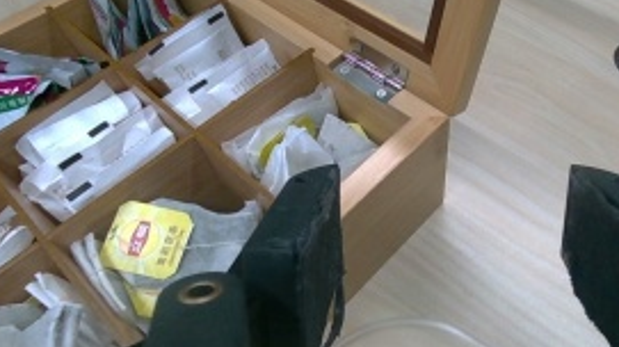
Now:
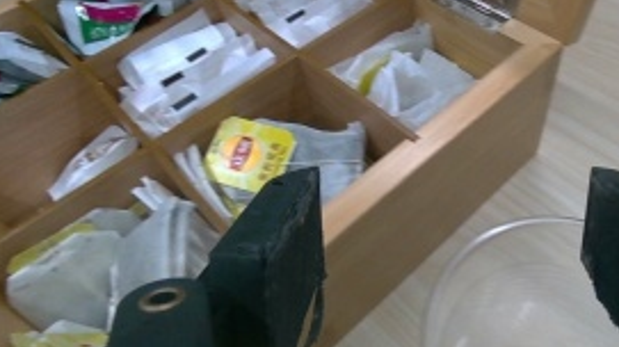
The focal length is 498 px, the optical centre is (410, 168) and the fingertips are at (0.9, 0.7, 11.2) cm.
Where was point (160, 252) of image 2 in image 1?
out of view
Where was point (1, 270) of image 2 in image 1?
out of view
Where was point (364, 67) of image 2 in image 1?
[263, 140]
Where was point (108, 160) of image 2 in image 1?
[5, 250]
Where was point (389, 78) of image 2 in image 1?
[281, 158]
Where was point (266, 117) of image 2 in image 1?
[166, 197]
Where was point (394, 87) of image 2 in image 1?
[285, 168]
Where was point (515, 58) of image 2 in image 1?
[404, 131]
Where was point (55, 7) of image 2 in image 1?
out of view
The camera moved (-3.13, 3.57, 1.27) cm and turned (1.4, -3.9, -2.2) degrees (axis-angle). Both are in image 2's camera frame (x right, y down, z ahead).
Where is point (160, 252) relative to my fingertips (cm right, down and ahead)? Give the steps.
In image 1: out of view, so can't triangulate
Estimated depth ≈ 15.1 cm
Right of the camera = (x − centre x) × depth / focal length = (160 − 410) × 15.1 / 498 = -7.6 cm
Down from the camera = (y − centre y) × depth / focal length = (252 − 168) × 15.1 / 498 = 2.5 cm
Offset = (right, down, depth) − fingertips = (-7.6, 2.5, 15.1) − (0.9, 0.7, 11.2) = (-8.5, 1.8, 3.9) cm
Is that point where the fingertips would close? no
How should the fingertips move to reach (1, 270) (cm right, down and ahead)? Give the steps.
In image 1: out of view, so can't triangulate
Estimated depth ≈ 16.5 cm
Right of the camera ≈ -13.7 cm
Down from the camera ≈ 3.4 cm
Offset = (right, down, depth) − fingertips = (-13.7, 3.4, 16.5) − (0.9, 0.7, 11.2) = (-14.6, 2.7, 5.3) cm
Is that point where the fingertips would close? no
